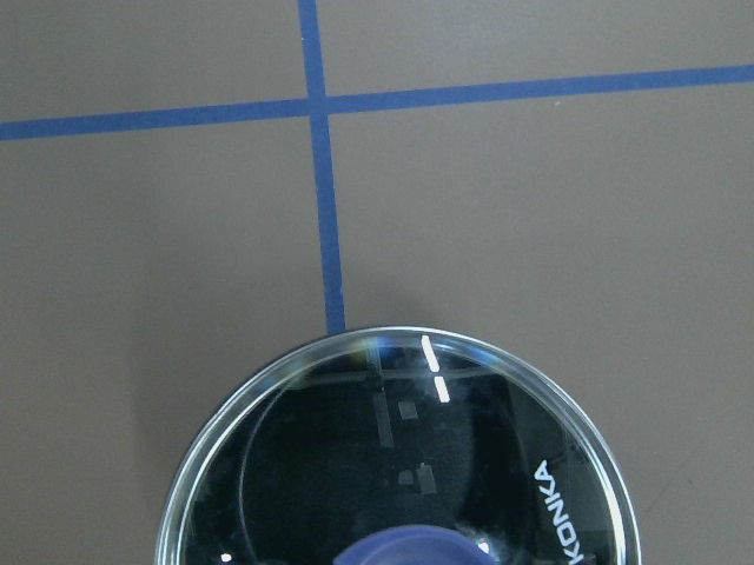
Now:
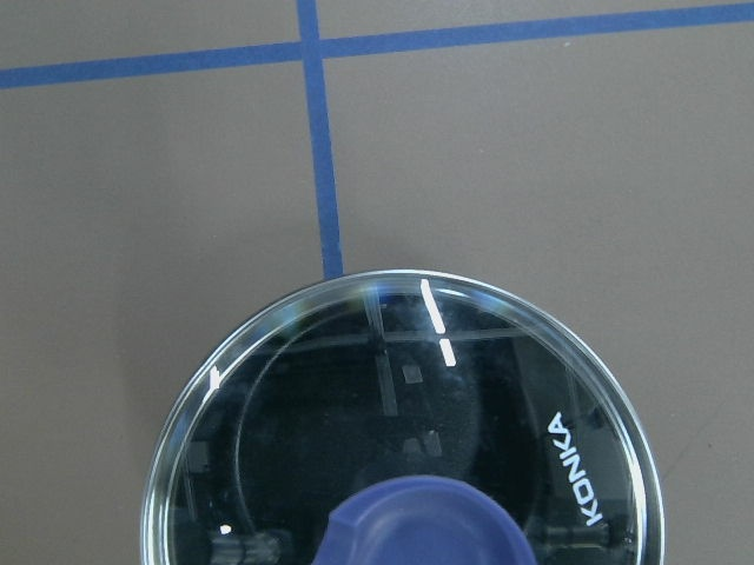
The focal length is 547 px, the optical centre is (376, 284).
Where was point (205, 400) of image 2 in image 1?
[215, 447]
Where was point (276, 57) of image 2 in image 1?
[284, 112]
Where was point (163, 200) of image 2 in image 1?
[175, 246]
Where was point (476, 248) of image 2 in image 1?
[470, 294]
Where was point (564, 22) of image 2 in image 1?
[555, 83]
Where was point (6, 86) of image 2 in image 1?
[29, 136]
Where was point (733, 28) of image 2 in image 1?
[712, 90]
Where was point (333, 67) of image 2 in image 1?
[338, 123]
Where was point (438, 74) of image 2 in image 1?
[436, 130]
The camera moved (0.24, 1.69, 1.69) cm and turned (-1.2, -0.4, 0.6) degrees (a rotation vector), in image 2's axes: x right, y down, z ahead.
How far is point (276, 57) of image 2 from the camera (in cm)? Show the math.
In image 1: (284, 112)
Lens distortion: small
Corrected for the turn = (284, 112) rotated by (1.2, 0.4, -0.6) degrees = (285, 100)
Parallax in y = 100 - 57 = 43 px
Pixels from centre = 100 - 284 = -184 px
Depth = (focal length * move down - pixels from centre * move ahead) / parallax = (547 * 1.69 - (-184) * 1.69) / 43 = (924.43 - (-310.96)) / 43 = 1235.39 / 43 = 28.7 cm
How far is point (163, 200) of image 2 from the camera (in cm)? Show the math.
In image 1: (175, 246)
Lens distortion: small
Corrected for the turn = (175, 246) rotated by (1.2, 0.4, -0.6) degrees = (179, 237)
Parallax in y = 237 - 200 = 37 px
Pixels from centre = 237 - 284 = -47 px
Depth = (focal length * move down - pixels from centre * move ahead) / parallax = (547 * 1.69 - (-47) * 1.69) / 37 = (924.43 - (-79.43)) / 37 = 1003.86 / 37 = 27.1 cm
